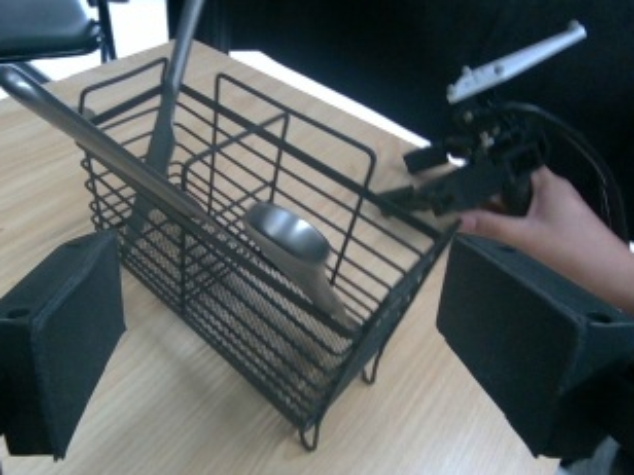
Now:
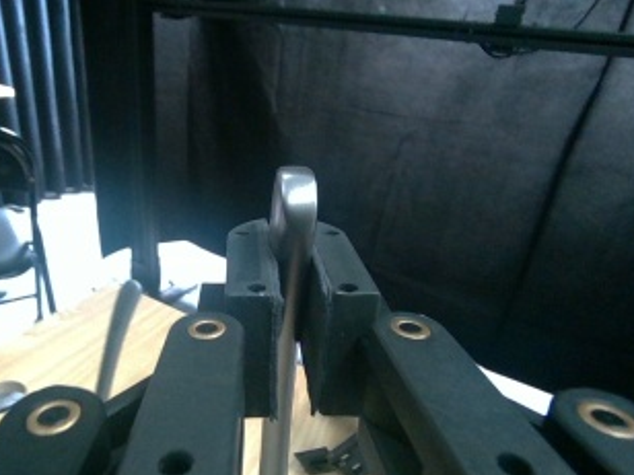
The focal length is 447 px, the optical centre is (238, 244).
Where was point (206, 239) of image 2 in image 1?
[282, 50]
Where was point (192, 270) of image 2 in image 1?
hidden
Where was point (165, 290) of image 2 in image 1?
hidden
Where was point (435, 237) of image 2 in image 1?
hidden
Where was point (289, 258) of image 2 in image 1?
moved
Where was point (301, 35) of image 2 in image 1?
out of view
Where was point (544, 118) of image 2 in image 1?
out of view
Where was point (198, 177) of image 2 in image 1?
out of view
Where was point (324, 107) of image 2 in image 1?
out of view
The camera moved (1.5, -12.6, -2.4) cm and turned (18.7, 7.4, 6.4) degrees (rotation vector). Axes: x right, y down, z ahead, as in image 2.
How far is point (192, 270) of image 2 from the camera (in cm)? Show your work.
Same point in image 1: hidden, so can't triangulate
Depth ≈ 178.6 cm
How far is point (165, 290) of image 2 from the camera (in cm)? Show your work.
Same point in image 1: hidden, so can't triangulate
Depth ≈ 170.5 cm
